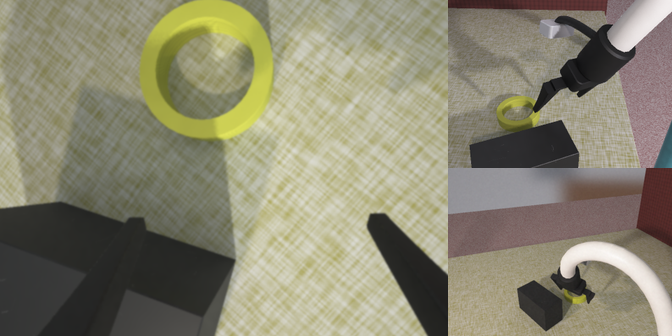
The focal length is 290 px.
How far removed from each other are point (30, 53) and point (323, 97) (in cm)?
26.6

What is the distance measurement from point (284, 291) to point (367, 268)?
66mm

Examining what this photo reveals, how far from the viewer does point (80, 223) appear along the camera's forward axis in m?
0.223

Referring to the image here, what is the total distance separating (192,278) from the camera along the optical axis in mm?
175

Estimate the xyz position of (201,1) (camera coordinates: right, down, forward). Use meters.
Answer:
(-0.017, -0.123, 0.219)

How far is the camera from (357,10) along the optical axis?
219 mm

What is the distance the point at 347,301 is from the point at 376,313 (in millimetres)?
22

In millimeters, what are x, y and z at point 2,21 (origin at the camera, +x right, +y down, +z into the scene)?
(-207, -137, 284)

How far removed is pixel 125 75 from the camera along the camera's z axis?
257 millimetres

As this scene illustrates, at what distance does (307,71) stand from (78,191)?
8.73 inches

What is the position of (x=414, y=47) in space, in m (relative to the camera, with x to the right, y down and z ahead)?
(0.141, -0.089, 0.209)

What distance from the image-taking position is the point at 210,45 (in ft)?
0.793

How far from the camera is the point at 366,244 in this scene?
21.2cm

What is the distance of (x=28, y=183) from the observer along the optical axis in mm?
274

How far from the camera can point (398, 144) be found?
0.210 meters

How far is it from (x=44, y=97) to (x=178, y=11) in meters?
0.149

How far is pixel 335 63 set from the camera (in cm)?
22.1

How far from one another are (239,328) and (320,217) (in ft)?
0.370
